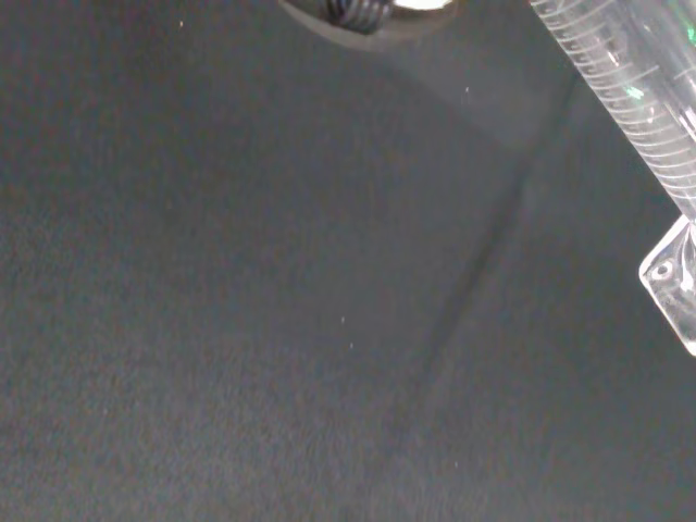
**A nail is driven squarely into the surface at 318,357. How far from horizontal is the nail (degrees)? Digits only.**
90

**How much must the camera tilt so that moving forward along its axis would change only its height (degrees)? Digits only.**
21

